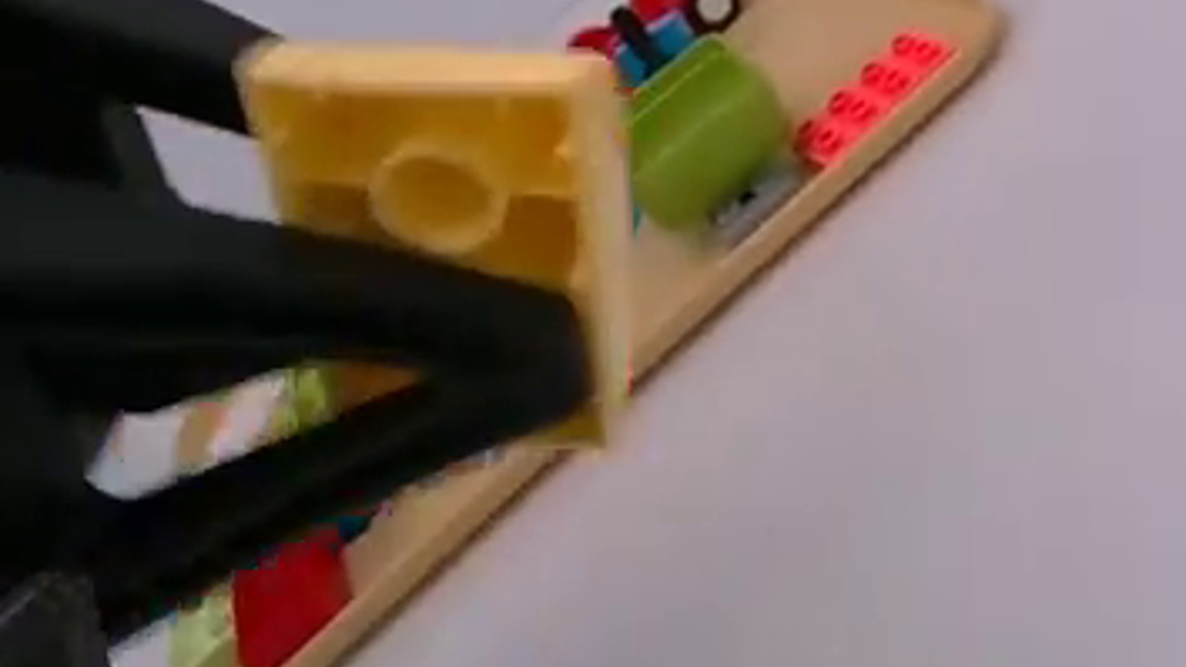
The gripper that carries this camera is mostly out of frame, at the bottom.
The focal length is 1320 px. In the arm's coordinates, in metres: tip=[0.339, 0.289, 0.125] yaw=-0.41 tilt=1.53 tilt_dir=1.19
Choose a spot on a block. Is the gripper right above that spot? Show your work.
Block: at (480, 159)
Where the gripper would land: below the image
Error right in the image ≈ -0.008 m
Error up in the image ≈ 0.039 m
Image right, in the arm's axes = (cos(yaw), sin(yaw)) = (cos(-0.41), sin(-0.41)) = (0.917, -0.399)
Image up, in the arm's axes = (-sin(yaw), cos(yaw)) = (0.399, 0.917)
Move = error right × image right + error up × image up = -0.008 × (0.917, -0.399) + 0.039 × (0.399, 0.917) = (0.008, 0.039) m
Goal = tip + move = (0.339, 0.289) + (0.008, 0.039) = (0.347, 0.328) m
Length of the move = √(0.008² + 0.039²) = 0.040 m
Lined up (within 0.02 m)? 0.040 ≥ 0.02, so no
